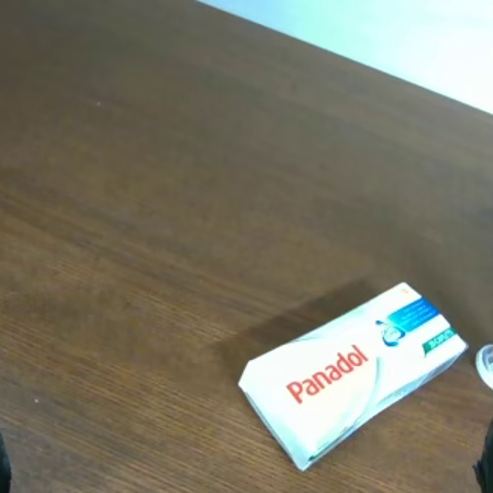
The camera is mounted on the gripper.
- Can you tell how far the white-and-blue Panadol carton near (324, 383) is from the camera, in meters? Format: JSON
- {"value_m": 0.23}
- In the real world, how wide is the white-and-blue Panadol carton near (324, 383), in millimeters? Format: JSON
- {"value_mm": 50}
